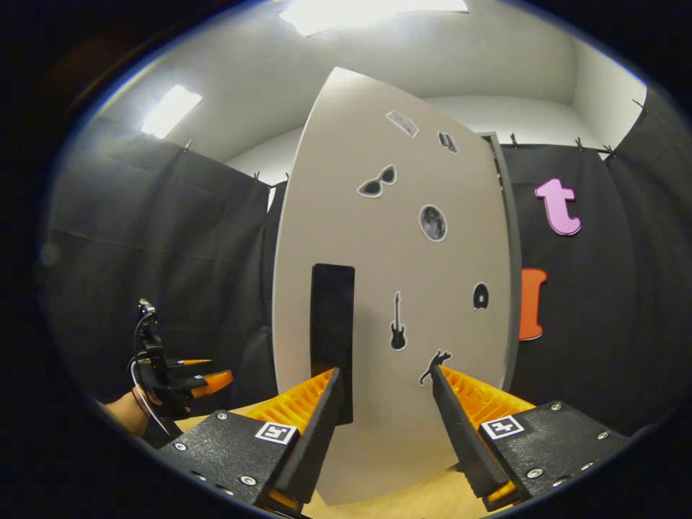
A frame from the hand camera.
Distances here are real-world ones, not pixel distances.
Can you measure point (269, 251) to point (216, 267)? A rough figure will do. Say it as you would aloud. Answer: thirty-six centimetres
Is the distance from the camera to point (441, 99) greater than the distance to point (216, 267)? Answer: yes
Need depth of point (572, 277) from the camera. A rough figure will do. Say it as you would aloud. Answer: sixty-two centimetres
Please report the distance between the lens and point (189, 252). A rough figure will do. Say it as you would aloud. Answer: one hundred six centimetres
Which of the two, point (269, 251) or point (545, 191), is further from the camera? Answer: point (269, 251)
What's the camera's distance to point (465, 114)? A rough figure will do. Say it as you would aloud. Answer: one hundred thirty-eight centimetres
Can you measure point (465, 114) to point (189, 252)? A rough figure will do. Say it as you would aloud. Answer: two hundred twenty-seven centimetres
